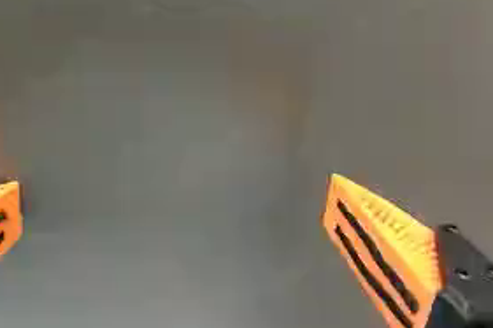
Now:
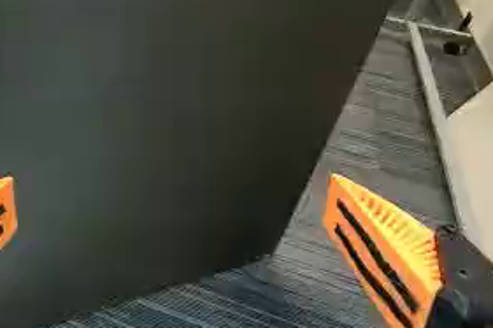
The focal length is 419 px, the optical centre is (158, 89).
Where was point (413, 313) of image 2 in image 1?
on the gripper
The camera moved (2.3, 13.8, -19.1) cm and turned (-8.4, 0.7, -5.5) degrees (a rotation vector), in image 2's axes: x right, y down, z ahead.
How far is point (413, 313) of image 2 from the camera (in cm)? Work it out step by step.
Same point in image 1: it moves with the camera, so can't triangulate
Depth by eye: about 12.1 cm
